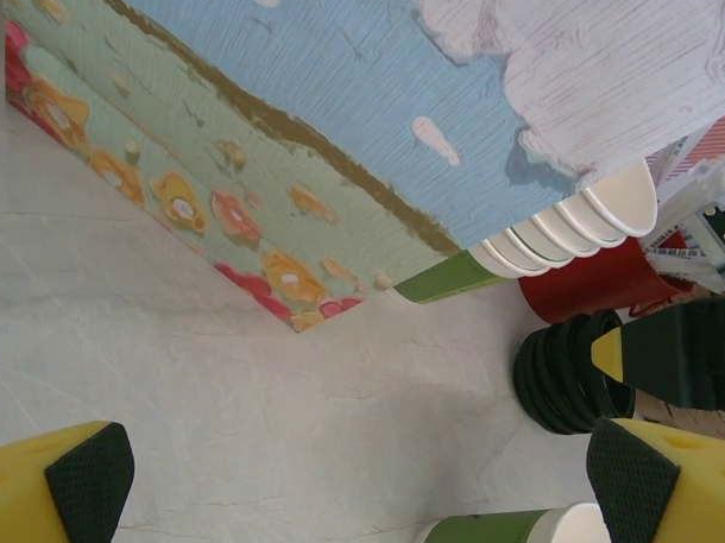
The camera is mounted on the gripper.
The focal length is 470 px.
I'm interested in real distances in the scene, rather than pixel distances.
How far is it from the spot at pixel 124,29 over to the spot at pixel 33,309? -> 13.9 cm
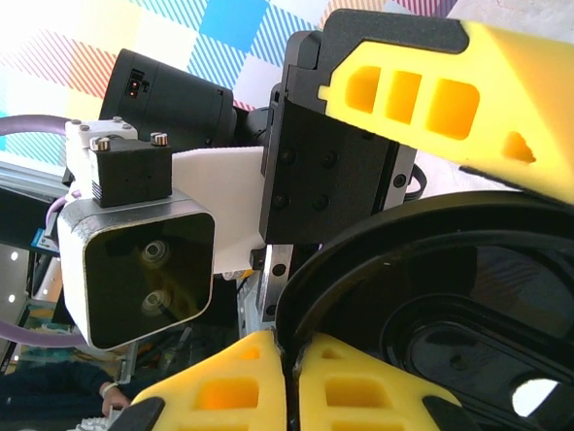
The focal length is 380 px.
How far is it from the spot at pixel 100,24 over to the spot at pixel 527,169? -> 67.1 cm
